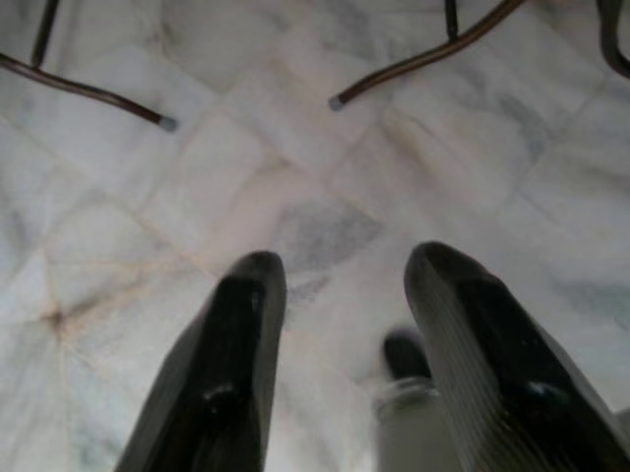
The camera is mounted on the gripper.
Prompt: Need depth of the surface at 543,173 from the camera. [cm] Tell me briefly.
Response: The camera sees the surface at 543,173 at a depth of 74.9 cm.

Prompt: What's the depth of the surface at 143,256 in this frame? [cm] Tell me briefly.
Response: From the viewpoint of this photo, the surface at 143,256 is 73.6 cm away.

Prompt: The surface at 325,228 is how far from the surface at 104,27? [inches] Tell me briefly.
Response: As the crow flies, the surface at 104,27 to the surface at 325,228 is 27.0 in.

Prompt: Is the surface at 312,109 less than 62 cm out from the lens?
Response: No.

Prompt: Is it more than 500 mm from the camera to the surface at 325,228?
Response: Yes.

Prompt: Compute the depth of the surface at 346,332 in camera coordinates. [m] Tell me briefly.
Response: In this image, the depth of the surface at 346,332 is roughly 0.674 m.

